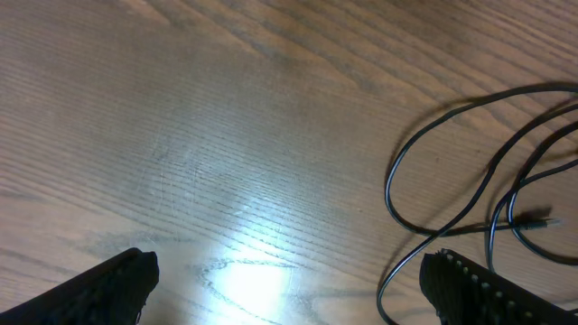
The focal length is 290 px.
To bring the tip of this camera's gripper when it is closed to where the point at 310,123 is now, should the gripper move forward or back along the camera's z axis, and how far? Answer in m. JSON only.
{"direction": "forward", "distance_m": 0.162}

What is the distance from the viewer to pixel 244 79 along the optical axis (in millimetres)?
246

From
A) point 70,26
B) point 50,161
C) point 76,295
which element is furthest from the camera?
point 50,161

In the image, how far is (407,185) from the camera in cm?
27.6

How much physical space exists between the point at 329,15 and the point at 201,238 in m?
0.231

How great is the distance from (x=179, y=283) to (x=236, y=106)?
190 mm

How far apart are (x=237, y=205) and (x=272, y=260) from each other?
68 millimetres

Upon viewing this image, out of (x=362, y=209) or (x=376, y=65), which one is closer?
(x=376, y=65)

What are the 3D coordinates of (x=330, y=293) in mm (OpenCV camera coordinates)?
(42, 137, 307)

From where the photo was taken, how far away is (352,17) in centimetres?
23.6

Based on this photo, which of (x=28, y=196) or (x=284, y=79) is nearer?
(x=284, y=79)

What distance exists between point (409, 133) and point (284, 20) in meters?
0.145

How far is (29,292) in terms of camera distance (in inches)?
11.60

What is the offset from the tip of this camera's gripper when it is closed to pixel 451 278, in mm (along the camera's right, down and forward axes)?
(48, 0, -10)

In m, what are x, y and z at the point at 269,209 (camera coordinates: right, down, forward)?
(-0.021, 0.044, 0.278)

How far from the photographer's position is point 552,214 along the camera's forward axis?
0.955ft

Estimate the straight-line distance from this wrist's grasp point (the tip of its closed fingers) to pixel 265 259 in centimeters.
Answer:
20.9

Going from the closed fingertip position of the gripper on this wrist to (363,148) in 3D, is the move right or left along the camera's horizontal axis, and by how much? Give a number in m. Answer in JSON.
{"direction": "right", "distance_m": 0.066}

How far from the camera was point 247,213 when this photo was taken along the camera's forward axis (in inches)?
10.98

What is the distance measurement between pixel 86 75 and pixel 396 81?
0.260m

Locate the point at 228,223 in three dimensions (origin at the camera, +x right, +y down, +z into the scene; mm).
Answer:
(-60, 58, 281)

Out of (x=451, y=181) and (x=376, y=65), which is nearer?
(x=376, y=65)

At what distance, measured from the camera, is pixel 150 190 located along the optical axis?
10.61 inches

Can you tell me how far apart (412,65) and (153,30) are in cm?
21.4

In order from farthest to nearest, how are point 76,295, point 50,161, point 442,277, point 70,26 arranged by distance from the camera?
1. point 50,161
2. point 70,26
3. point 442,277
4. point 76,295

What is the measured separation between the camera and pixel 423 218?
28.6 centimetres

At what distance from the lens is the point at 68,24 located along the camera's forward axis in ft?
0.755
